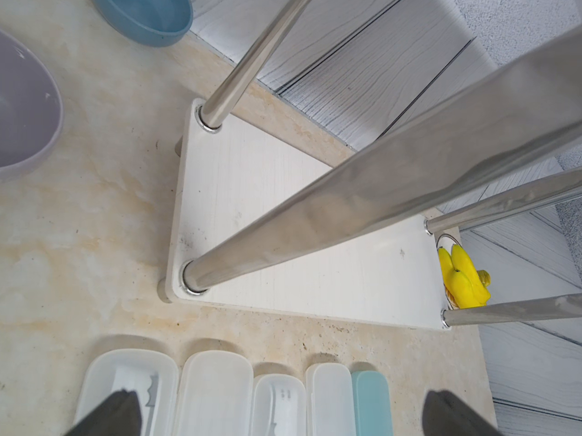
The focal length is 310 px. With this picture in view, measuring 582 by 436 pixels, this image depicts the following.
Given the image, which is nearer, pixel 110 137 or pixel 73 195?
pixel 73 195

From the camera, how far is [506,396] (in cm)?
74.5

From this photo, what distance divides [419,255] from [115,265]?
469 mm

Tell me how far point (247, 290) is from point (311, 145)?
1.043ft

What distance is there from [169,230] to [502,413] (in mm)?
855

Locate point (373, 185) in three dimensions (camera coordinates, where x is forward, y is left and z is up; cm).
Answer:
(12.8, -3.4, 1.2)

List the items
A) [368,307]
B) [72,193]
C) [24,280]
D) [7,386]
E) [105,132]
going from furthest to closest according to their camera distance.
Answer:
[368,307], [105,132], [72,193], [24,280], [7,386]

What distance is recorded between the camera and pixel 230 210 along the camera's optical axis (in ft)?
0.997

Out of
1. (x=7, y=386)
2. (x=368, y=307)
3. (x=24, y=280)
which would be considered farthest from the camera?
(x=368, y=307)

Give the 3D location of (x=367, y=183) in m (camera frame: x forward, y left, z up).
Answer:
(0.130, -0.031, 0.013)

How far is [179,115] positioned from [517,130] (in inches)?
14.05

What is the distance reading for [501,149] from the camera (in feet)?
0.327

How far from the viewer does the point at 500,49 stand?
49.4cm

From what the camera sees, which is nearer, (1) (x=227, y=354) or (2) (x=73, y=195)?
(2) (x=73, y=195)

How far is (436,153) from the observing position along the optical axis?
11.1 cm

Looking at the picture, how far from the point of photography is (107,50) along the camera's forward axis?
333 millimetres

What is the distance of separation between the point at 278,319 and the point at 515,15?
0.500 m

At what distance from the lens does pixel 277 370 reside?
0.363m

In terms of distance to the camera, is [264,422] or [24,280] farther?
[264,422]

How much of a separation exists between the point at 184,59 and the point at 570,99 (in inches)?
16.50

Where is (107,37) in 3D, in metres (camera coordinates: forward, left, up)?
(0.338, 0.207, 0.190)

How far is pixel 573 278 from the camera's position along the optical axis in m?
0.739

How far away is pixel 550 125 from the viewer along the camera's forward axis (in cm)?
9.0
